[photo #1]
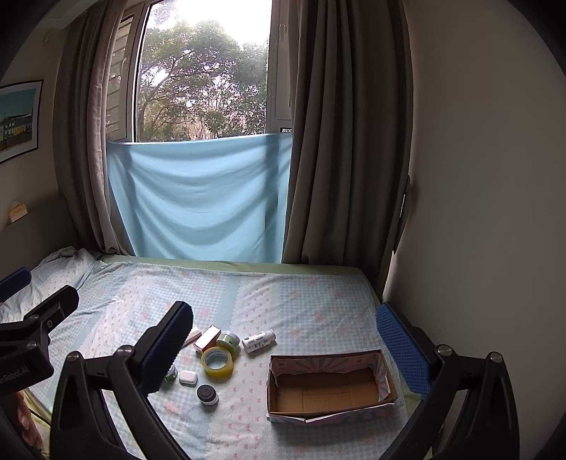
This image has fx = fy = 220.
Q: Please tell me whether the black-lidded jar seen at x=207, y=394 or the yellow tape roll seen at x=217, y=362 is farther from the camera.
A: The yellow tape roll
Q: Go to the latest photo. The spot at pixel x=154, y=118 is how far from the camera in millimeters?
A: 979 mm
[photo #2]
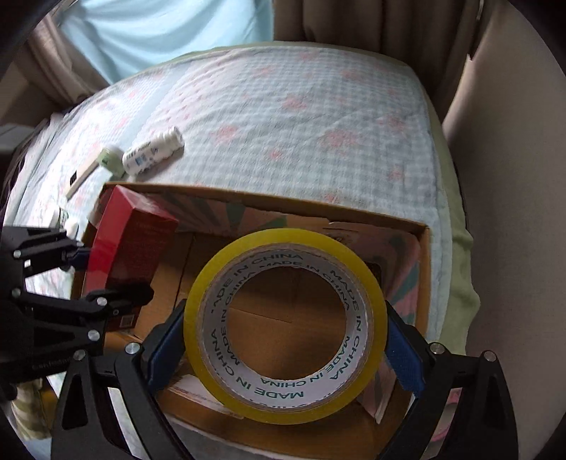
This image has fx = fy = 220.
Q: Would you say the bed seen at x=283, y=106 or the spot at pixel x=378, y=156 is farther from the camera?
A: The bed seen at x=283, y=106
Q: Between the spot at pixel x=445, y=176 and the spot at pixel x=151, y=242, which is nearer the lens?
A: The spot at pixel x=151, y=242
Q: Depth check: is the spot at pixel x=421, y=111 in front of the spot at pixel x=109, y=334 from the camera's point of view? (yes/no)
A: No
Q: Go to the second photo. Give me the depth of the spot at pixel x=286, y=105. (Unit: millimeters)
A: 304 mm
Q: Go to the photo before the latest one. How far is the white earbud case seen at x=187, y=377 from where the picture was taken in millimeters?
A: 508 mm
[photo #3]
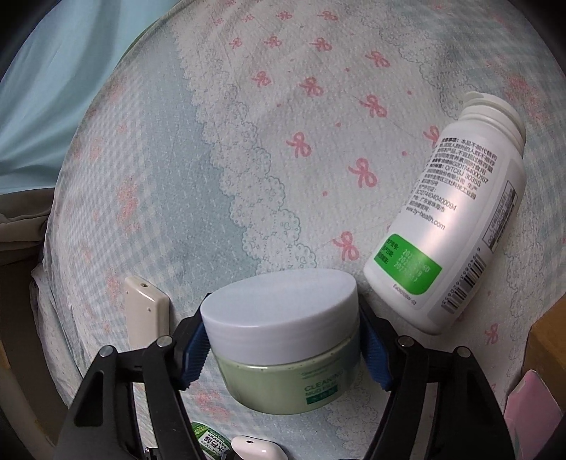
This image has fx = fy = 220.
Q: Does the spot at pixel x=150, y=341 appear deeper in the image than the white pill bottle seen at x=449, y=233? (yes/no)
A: Yes
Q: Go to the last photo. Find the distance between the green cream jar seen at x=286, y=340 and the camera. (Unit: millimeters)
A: 63 mm
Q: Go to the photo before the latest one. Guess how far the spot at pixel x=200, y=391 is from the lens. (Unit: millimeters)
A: 137 mm
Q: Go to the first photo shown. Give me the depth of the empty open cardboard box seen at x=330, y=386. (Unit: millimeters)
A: 518 mm
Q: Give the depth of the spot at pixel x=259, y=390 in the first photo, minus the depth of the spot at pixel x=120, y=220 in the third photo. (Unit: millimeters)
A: 335 mm
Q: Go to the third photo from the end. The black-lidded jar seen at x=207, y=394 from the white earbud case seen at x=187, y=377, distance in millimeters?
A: 102 mm
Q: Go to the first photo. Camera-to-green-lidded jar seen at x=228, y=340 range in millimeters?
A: 613 mm
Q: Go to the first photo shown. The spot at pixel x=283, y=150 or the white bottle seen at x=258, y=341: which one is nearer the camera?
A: The white bottle seen at x=258, y=341
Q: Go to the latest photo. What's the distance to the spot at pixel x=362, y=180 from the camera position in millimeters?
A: 103 mm
